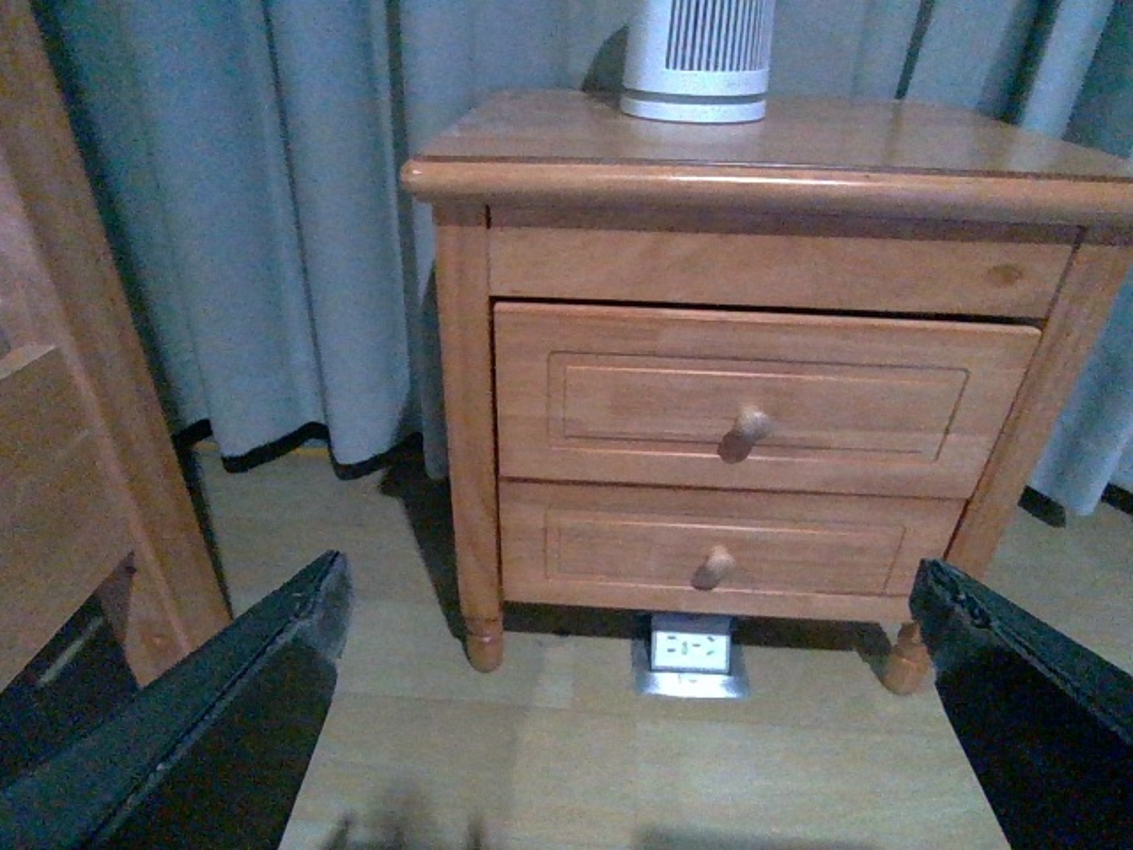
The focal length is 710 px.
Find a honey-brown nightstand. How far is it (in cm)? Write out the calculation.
Location: (464, 355)
Endpoints: (445, 388), (1106, 309)
Apparent size = √((1106 − 445)² + (388 − 309)²) = 666 px
Physical size ≈ 41.8 cm
Distance from the camera = focal length × physical size / apparent size = 710 × 41.8 / 666 = 44.6 cm
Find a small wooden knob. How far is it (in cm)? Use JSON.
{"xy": [747, 431], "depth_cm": 48.4}
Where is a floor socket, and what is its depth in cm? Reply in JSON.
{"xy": [691, 654], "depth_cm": 69.9}
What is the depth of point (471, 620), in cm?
63.6
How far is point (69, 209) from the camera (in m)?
0.374
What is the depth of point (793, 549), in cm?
55.2
